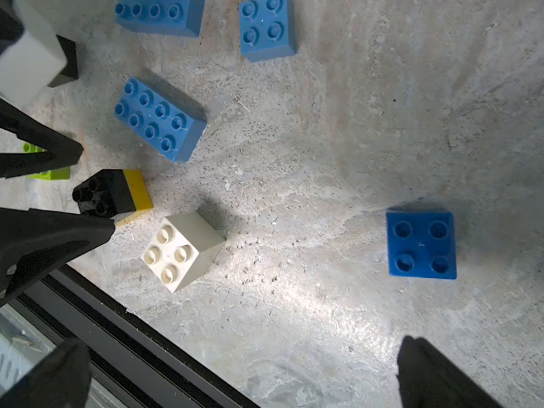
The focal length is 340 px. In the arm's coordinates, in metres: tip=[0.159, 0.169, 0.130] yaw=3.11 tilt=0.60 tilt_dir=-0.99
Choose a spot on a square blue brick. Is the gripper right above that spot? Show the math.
Square blue brick: pixel (421, 243)
Spot straight below the gripper: (314, 251)
Gap right in the image ≈ 0.058 m
Gap up in the image ≈ 0.013 m
Image right, in the arm's axes = (cos(yaw), sin(yaw)) = (cos(3.11), sin(3.11)) = (-1.000, 0.032)
Image up, in the arm's axes = (-sin(yaw), cos(yaw)) = (-0.032, -1.000)
Move = gap right * image right + gap up * image up = 0.058 * (-1.000, 0.032) + 0.013 * (-0.032, -1.000) = (-0.058, -0.011) m
Goal = tip + move = (0.159, 0.169) + (-0.058, -0.011) = (0.101, 0.158) m
Length of the move = sqrt((-0.058)^2 + (-0.011)^2) = 0.059 m
Lined up (within 0.02 m)? 0.059 >= 0.02, so no
